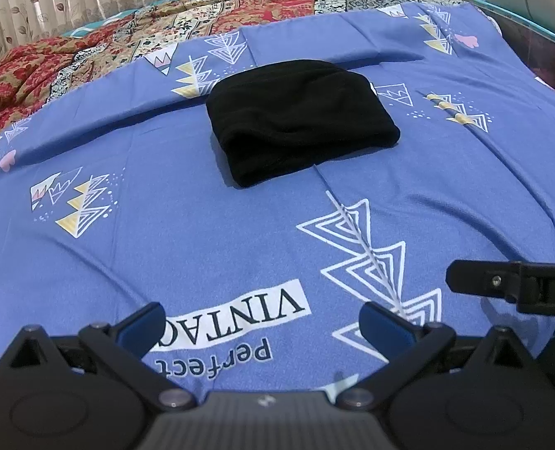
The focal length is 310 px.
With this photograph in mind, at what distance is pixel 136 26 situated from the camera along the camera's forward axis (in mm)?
819

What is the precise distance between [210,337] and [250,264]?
3.05 inches

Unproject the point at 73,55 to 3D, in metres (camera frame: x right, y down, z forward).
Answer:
(-0.571, -0.488, 0.633)

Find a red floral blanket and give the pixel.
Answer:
(10, 86)

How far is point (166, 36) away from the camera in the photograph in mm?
587

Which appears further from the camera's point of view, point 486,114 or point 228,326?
point 486,114

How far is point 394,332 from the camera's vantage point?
0.117 m

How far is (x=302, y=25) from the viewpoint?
570 millimetres

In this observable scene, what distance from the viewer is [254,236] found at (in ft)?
1.007

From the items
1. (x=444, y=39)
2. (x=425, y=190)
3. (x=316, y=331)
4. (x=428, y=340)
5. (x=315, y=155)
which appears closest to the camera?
(x=428, y=340)

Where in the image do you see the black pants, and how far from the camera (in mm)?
[300, 118], 354 mm

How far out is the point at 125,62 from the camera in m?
0.563

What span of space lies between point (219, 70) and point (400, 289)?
516 mm

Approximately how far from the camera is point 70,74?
586mm

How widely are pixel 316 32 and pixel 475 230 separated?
1.717 ft

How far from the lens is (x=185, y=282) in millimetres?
277

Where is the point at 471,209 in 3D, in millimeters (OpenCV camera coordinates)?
(194, -16, 265)

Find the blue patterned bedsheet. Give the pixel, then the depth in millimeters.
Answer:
[196, 230], 321 millimeters

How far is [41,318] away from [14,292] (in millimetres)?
84

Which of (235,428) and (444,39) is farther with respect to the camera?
(444,39)
